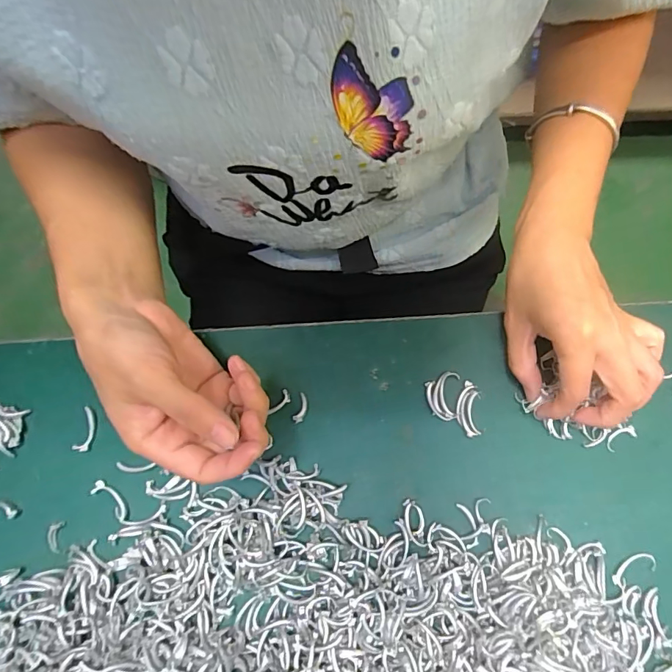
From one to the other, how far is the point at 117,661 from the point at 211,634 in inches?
2.22

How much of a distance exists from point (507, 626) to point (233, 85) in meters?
0.326

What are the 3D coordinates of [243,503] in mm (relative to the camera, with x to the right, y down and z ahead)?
(-58, 113, 305)

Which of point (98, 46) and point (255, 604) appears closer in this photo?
point (98, 46)

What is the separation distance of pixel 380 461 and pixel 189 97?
22.8 cm

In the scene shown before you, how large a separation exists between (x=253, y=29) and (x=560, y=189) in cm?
19.3

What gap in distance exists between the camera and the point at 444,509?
28.6 centimetres

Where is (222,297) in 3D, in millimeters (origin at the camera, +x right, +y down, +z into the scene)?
(-105, -35, 469)

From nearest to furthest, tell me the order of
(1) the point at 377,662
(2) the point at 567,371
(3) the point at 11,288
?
(2) the point at 567,371
(1) the point at 377,662
(3) the point at 11,288

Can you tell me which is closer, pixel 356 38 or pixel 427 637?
pixel 356 38

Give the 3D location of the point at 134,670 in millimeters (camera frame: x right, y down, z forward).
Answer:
(-124, 212, 294)

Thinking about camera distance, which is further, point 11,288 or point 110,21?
point 11,288

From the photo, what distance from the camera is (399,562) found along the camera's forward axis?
0.920 feet

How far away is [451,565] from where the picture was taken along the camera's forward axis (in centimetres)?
27.2

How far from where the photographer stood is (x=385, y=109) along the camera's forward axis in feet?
0.702

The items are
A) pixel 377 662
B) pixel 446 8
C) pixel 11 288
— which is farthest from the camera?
pixel 11 288

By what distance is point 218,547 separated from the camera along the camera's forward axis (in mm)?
295

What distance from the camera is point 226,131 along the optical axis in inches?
9.19

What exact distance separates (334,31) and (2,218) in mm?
1372

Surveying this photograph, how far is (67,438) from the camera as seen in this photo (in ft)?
1.111

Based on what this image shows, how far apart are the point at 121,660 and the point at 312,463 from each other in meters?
0.164

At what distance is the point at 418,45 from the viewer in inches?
7.72

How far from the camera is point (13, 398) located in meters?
0.351
